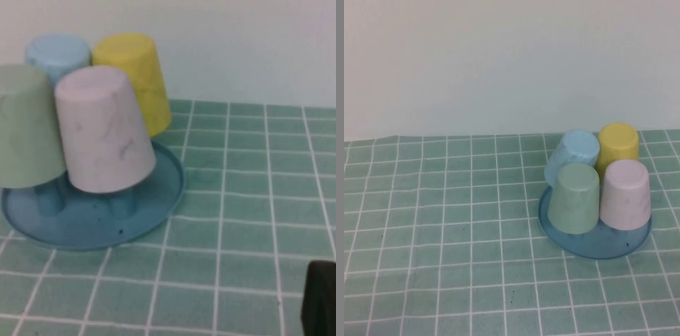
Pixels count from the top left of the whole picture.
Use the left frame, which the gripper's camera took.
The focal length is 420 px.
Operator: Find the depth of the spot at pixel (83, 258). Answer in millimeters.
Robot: I'd say 353 millimeters.
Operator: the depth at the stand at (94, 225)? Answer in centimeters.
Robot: The depth is 38 centimeters.
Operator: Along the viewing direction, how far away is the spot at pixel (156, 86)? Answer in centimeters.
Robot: 38 centimeters or so.
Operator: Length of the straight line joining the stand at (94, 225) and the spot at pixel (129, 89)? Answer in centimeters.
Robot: Around 14 centimeters.
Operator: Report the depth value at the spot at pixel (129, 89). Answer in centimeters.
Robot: 31 centimeters or so.
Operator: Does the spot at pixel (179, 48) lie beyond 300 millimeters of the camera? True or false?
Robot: True.
